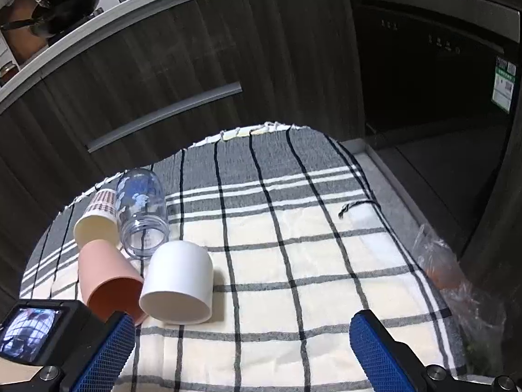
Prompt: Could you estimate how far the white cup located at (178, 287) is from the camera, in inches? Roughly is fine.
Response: 9 in.

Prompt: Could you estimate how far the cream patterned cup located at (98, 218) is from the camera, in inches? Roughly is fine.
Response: 13 in.

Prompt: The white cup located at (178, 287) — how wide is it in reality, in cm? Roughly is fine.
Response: 6 cm.

